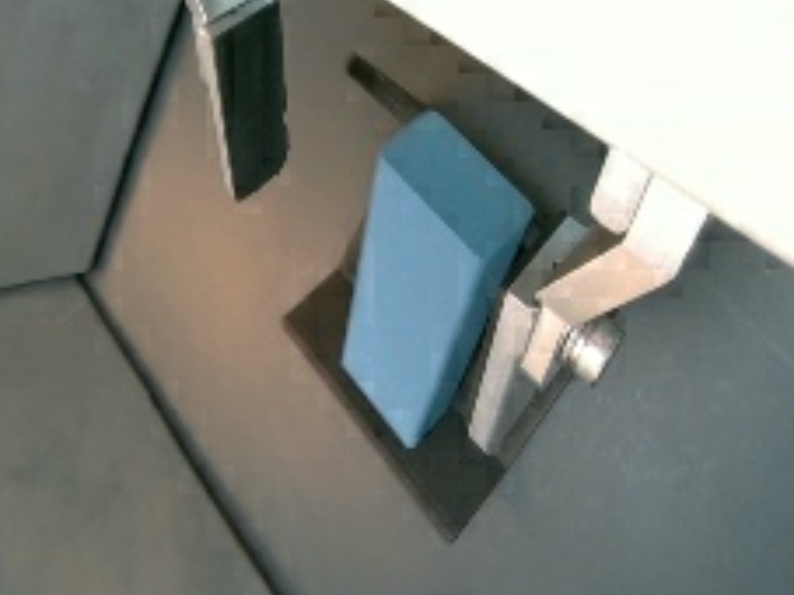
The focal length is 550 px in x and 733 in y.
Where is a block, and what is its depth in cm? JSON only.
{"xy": [445, 229], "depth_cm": 18.2}
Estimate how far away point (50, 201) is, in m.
0.387
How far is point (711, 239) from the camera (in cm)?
21.8
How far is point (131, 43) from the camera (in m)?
0.347
